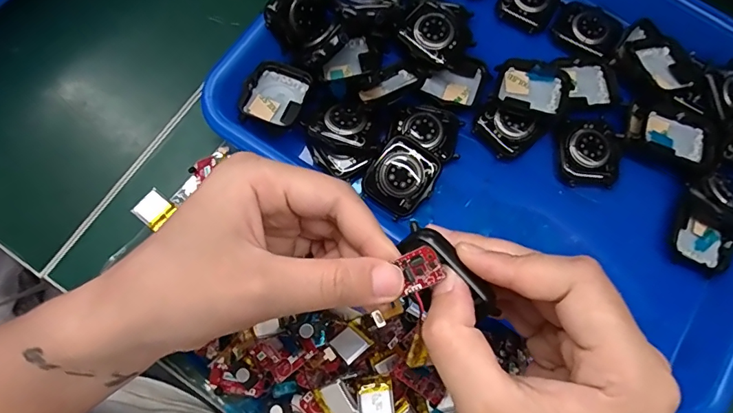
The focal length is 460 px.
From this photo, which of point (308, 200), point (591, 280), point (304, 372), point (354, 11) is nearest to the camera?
point (591, 280)

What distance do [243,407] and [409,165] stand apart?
0.531 ft

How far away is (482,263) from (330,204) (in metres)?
0.06

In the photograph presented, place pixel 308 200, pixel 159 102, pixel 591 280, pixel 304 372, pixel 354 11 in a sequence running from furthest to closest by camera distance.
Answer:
1. pixel 159 102
2. pixel 354 11
3. pixel 304 372
4. pixel 308 200
5. pixel 591 280

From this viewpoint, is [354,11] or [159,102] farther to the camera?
[159,102]

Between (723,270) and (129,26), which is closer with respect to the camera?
(723,270)

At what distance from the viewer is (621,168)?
0.899 ft

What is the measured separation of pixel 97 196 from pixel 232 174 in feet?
0.53

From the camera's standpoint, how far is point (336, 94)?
270 millimetres

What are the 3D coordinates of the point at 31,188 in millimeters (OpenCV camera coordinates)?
(-217, -11, 296)

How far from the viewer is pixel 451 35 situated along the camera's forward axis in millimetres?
278

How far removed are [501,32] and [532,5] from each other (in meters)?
0.03

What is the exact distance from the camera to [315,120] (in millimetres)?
266

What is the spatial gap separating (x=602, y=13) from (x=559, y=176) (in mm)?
119

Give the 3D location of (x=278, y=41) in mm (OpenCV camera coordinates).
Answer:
(-54, -101, 279)

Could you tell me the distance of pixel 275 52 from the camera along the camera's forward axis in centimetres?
28.1

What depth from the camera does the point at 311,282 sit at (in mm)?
160

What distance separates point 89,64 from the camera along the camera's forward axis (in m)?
0.32

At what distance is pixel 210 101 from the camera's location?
10.14 inches

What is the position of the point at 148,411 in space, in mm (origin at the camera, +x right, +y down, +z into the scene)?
(-174, 163, 364)

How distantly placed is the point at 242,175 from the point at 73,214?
6.91 inches

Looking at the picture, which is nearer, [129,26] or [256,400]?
[256,400]

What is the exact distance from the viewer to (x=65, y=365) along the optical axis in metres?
0.19
